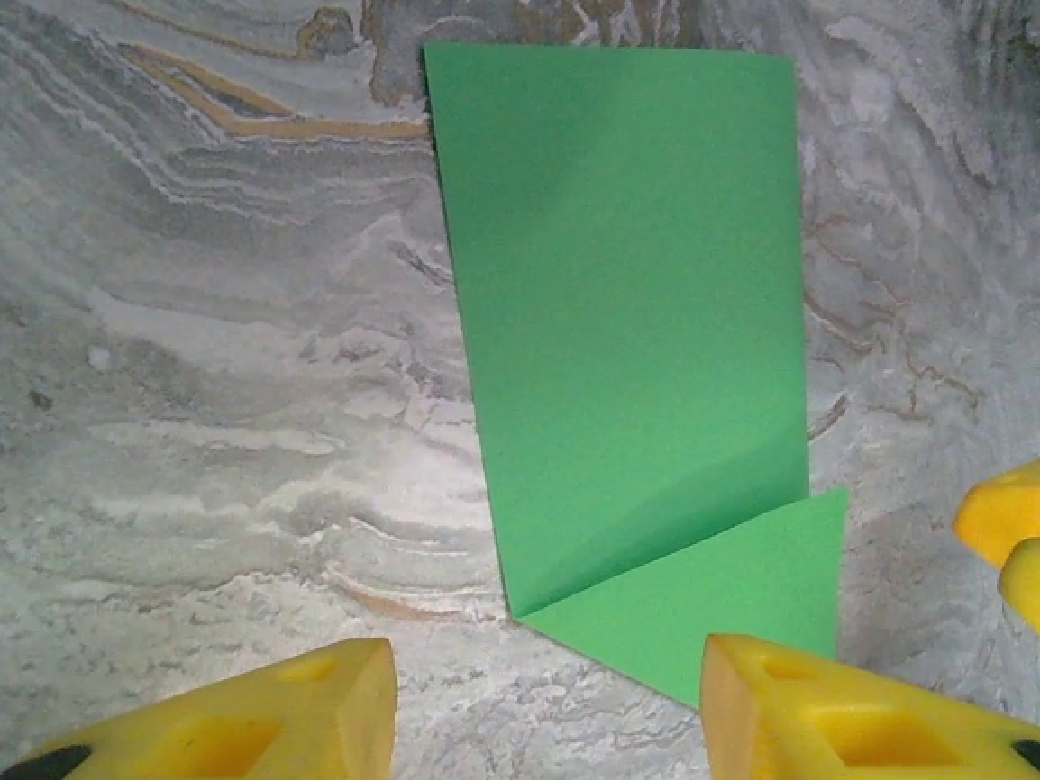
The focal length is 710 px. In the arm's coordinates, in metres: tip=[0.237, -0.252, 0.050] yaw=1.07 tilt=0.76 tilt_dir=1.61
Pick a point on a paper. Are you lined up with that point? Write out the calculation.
Paper: pixel (620, 182)
Where the gripper would land if lowered vertically: (407, 599)
Offset right in the image ≈ 0.048 m
Offset up in the image ≈ 0.077 m
Image right, in the arm's axes = (cos(yaw), sin(yaw)) = (cos(1.07), sin(1.07)) = (0.480, 0.877)
Image up, in the arm's axes = (-sin(yaw), cos(yaw)) = (-0.877, 0.480)
Move = offset right × image right + offset up × image up = 0.048 × (0.480, 0.877) + 0.077 × (-0.877, 0.480) = (-0.044, 0.079) m
Target = tip + move = (0.237, -0.252) + (-0.044, 0.079) = (0.193, -0.173) m
Length of the move = √((-0.044)² + 0.079²) = 0.090 m
Lined up (within 0.02 m)? 0.090 ≥ 0.02, so no
